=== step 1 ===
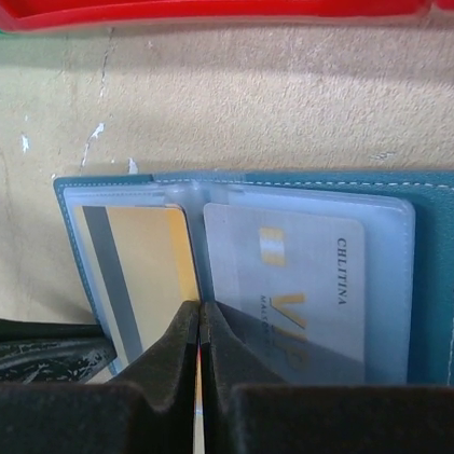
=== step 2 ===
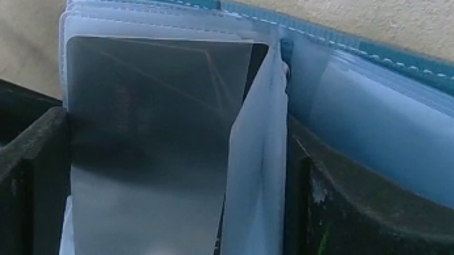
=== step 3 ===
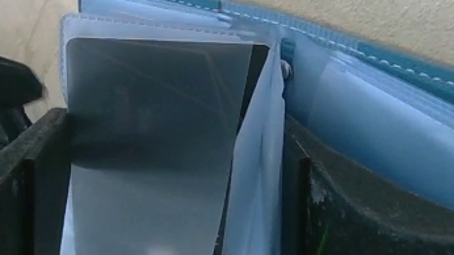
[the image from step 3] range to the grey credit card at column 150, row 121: 13.7 centimeters
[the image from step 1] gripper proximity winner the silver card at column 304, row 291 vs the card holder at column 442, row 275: The silver card
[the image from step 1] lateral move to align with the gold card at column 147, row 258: 1.9 centimeters left
